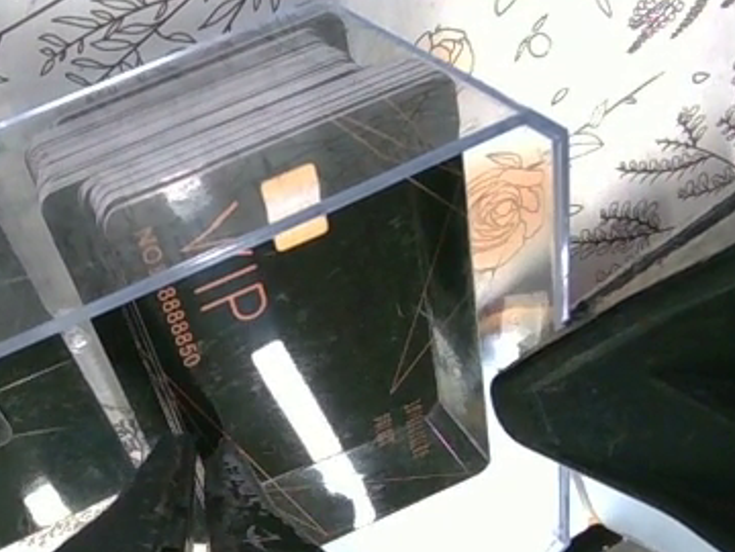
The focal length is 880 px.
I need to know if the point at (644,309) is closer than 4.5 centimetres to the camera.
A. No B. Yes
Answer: A.
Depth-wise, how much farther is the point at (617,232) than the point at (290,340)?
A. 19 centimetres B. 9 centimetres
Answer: B.
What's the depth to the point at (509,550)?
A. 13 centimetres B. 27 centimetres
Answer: B.
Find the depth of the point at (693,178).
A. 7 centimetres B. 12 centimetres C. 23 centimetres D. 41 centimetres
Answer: C.
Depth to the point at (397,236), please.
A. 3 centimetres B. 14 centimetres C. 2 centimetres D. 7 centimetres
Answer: B.
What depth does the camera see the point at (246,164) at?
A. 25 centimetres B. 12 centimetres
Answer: B.
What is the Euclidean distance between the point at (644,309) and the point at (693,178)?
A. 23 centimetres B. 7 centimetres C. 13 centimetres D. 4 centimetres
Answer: C.
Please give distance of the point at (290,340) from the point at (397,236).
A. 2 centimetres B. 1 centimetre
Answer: A.
